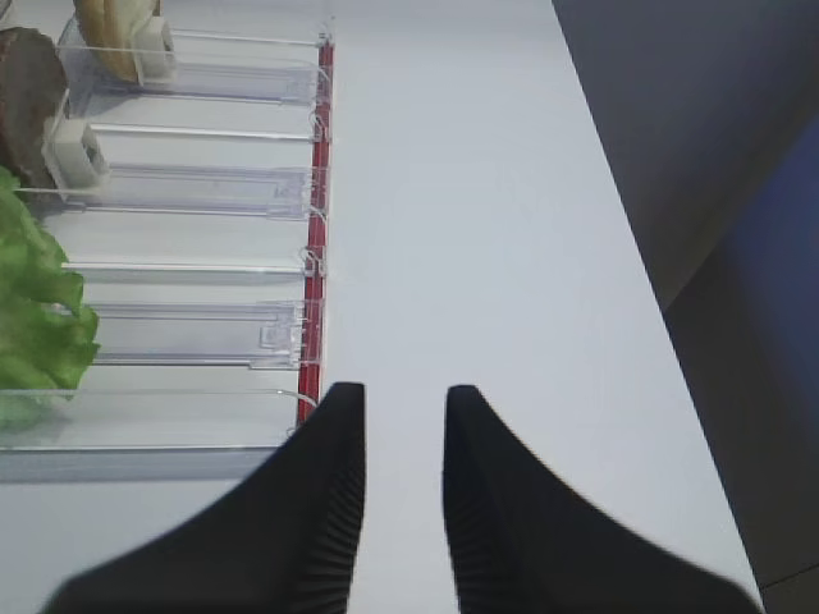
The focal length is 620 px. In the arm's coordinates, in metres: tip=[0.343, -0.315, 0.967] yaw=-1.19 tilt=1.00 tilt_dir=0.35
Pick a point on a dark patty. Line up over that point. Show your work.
Dark patty: at (23, 83)
Going straight down, the gripper lands at: (391, 590)
Offset right in the picture ≈ -0.188 m
Offset up in the picture ≈ 0.214 m
Picture right, in the arm's axes = (cos(yaw), sin(yaw)) = (cos(-1.19), sin(-1.19)) = (0.372, -0.928)
Picture up, in the arm's axes = (-sin(yaw), cos(yaw)) = (0.928, 0.372)
Move = offset right · picture right + offset up · picture up = -0.188 · (0.372, -0.928) + 0.214 · (0.928, 0.372) = (0.129, 0.254) m
Goal = tip + move = (0.343, -0.315) + (0.129, 0.254) = (0.472, -0.061) m
Distance to move = √(0.129² + 0.254²) = 0.285 m
Lined up to begin with (within 0.02 m)? 0.285 ≥ 0.02, so no
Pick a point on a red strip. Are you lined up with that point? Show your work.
Red strip: at (316, 244)
Going straight down, the gripper lands at: (391, 590)
Offset right in the picture ≈ -0.048 m
Offset up in the picture ≈ 0.188 m
Picture right, in the arm's axes = (cos(yaw), sin(yaw)) = (cos(-1.19), sin(-1.19)) = (0.372, -0.928)
Picture up, in the arm's axes = (-sin(yaw), cos(yaw)) = (0.928, 0.372)
Move = offset right · picture right + offset up · picture up = -0.048 · (0.372, -0.928) + 0.188 · (0.928, 0.372) = (0.157, 0.114) m
Goal = tip + move = (0.343, -0.315) + (0.157, 0.114) = (0.500, -0.201) m
Distance to move = √(0.157² + 0.114²) = 0.194 m
Lined up (within 0.02 m)? 0.194 ≥ 0.02, so no
